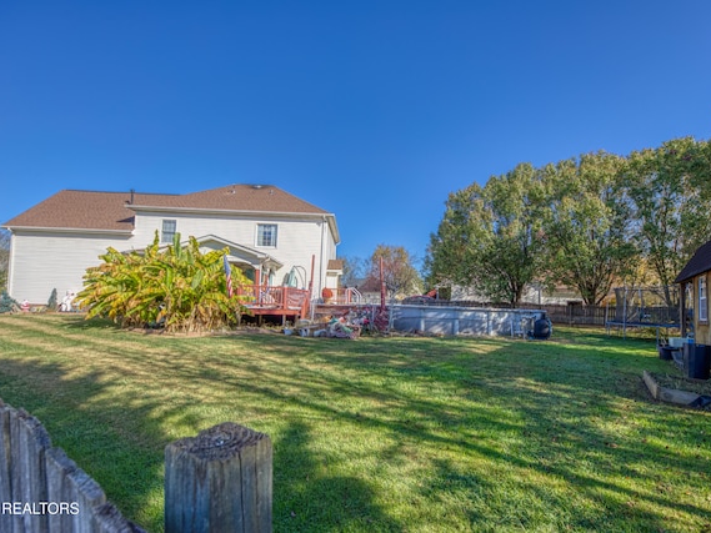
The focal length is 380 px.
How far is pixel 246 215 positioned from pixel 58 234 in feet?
35.0

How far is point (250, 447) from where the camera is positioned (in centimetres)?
97

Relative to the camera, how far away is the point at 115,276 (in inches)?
494

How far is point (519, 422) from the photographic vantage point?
460 centimetres

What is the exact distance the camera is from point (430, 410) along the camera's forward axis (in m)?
4.99

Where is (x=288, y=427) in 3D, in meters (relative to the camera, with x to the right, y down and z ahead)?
(-0.75, 1.80, 4.25)

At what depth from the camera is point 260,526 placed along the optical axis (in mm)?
987

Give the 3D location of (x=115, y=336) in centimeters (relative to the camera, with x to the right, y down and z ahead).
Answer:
(-695, 203, 1119)

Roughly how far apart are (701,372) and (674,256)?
16559 mm

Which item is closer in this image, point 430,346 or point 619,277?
point 430,346

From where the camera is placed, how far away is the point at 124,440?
393cm

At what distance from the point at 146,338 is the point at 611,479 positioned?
1109 cm

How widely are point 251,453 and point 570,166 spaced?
96.9 ft

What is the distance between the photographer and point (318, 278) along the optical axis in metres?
22.3

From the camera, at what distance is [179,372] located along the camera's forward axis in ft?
22.3

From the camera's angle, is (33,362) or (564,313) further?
(564,313)

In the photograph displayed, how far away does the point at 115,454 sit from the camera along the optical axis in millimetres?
3584

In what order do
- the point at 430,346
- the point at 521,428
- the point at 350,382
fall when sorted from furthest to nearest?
the point at 430,346
the point at 350,382
the point at 521,428

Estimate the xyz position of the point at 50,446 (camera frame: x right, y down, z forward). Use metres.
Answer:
(-1.00, 0.59, 1.27)

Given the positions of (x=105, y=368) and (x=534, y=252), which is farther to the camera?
(x=534, y=252)

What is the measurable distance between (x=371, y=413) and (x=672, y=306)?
18451mm

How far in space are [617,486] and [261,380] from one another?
499 cm

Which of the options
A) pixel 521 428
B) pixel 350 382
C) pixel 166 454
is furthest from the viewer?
pixel 350 382
